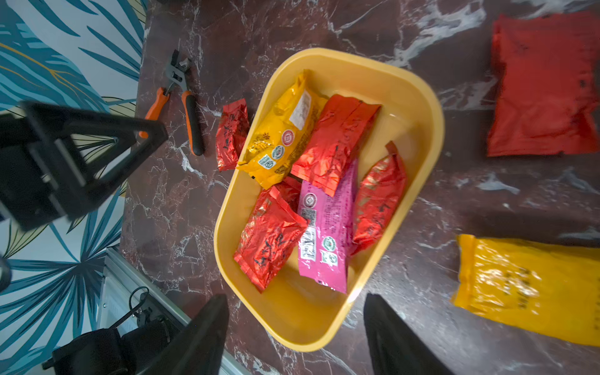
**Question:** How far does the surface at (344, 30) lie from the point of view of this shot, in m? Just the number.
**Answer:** 0.244

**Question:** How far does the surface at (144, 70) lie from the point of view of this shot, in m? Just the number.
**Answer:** 0.477

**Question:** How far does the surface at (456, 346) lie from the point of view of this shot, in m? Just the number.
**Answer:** 0.187

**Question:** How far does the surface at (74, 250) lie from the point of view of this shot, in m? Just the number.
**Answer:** 0.505

